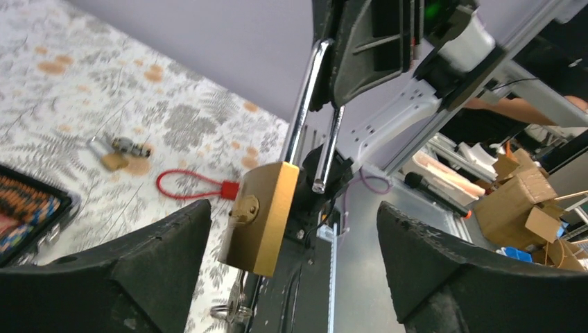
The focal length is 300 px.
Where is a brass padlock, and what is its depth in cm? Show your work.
Position in the image: (258, 215)
Opposite edges: (244, 270), (271, 164)
Size in the image = √((271 - 244)² + (270 - 164)²) = 109 px
Real size ≈ 4.3 cm
Depth = focal length × real size / size in the image = 300 × 4.3 / 109 = 11.8 cm
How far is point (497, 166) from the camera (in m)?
3.24
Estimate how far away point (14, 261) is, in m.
0.29
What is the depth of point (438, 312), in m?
0.08
